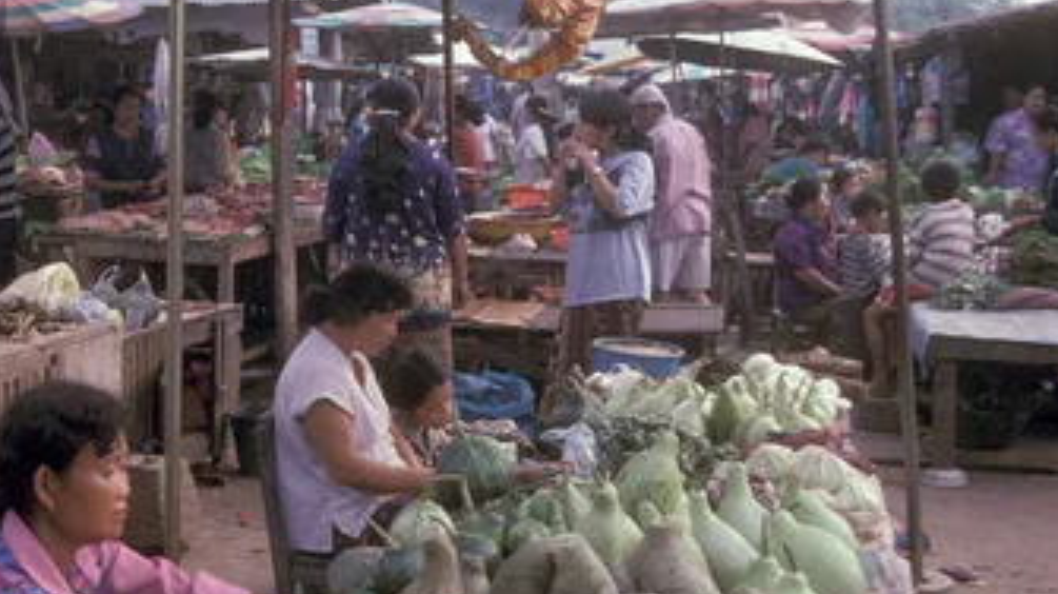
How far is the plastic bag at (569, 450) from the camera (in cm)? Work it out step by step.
Endpoints: (539, 439), (597, 439)
True size: about 17.4 cm
Size in the image = 597 - 539 = 58 px
Focal length: about 1360 px
Distance = focal length * true size / size in the image = 1360 * 17.4 / 58 = 408.0 cm
